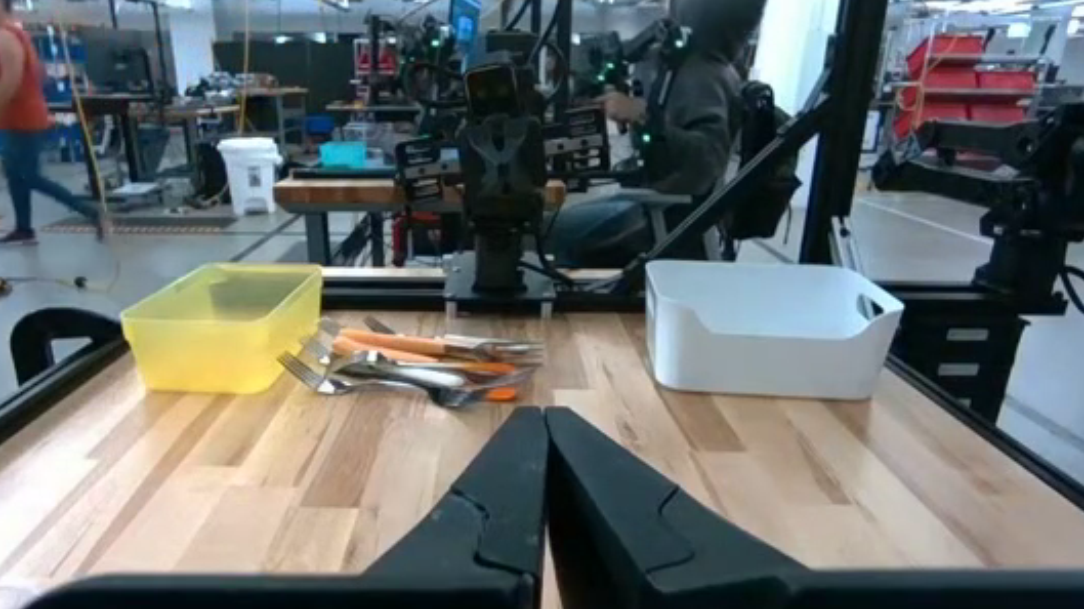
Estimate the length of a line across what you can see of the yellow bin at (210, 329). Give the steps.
Physical size ≈ 17.2 cm
Opposite edges: (123, 328), (314, 328)
Size in the image = 314 - 123 = 191 px
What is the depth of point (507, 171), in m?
0.58
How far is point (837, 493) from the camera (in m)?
0.42
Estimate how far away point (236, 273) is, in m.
0.73
